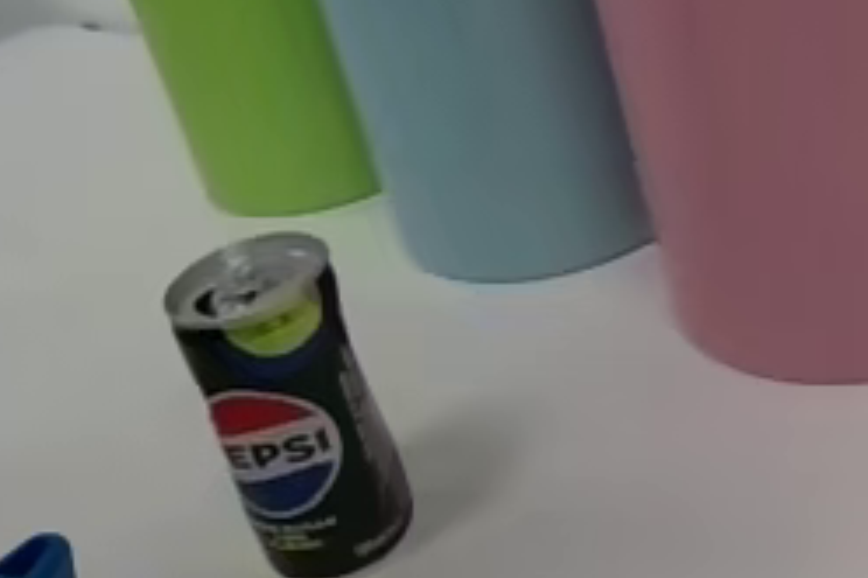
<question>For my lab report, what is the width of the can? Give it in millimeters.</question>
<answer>46 mm</answer>
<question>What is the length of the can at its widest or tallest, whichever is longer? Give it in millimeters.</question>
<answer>112 mm</answer>
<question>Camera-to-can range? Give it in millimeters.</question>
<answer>409 mm</answer>
